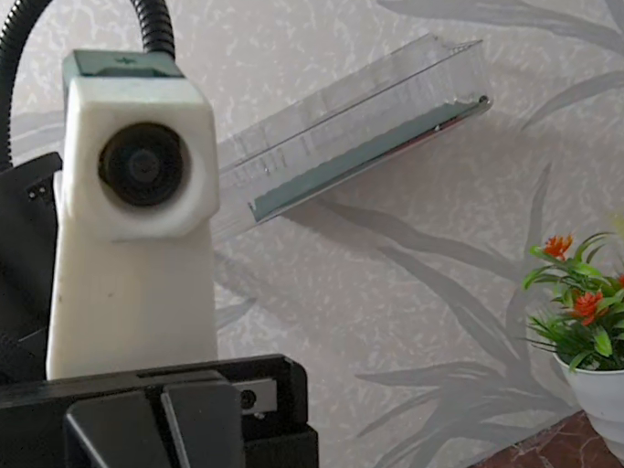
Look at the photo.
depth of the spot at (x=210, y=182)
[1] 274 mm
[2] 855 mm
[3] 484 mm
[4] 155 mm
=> [4]
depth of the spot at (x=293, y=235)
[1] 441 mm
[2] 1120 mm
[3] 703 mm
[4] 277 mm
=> [3]
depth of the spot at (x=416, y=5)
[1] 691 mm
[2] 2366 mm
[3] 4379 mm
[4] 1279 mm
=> [1]
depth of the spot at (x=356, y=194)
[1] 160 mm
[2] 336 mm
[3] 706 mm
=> [3]
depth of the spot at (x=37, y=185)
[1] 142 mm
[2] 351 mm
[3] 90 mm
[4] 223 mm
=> [4]
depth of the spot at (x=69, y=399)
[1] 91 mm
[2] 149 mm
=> [2]
